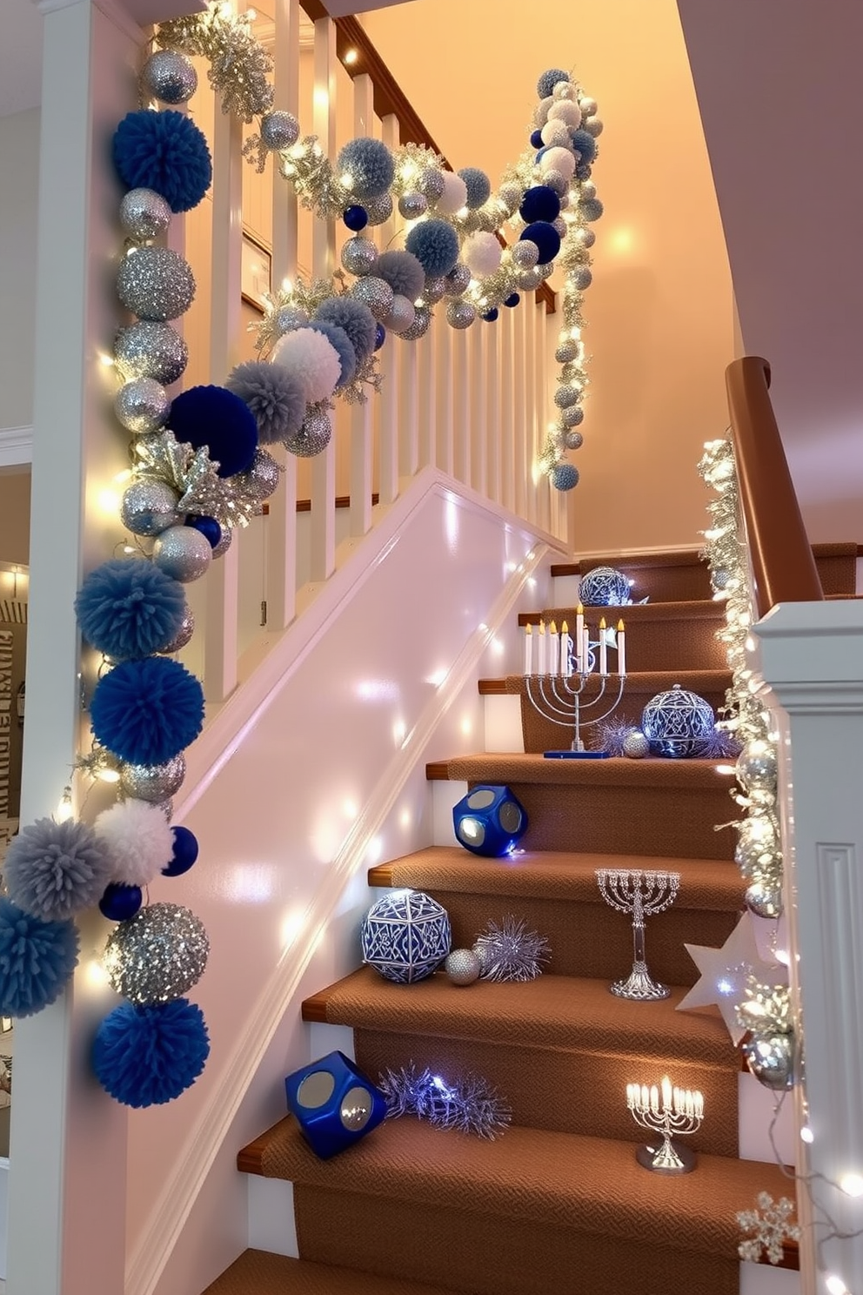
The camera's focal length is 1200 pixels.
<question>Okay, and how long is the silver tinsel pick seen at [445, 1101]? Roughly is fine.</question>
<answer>0.2 metres</answer>
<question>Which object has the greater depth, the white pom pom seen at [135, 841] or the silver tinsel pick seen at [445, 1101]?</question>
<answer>the silver tinsel pick</answer>
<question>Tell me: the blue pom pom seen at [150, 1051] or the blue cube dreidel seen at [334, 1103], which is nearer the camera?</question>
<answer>the blue pom pom</answer>
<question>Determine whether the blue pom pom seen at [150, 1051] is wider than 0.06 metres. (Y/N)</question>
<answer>Y</answer>
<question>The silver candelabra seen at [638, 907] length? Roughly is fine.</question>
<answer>0.2 metres</answer>
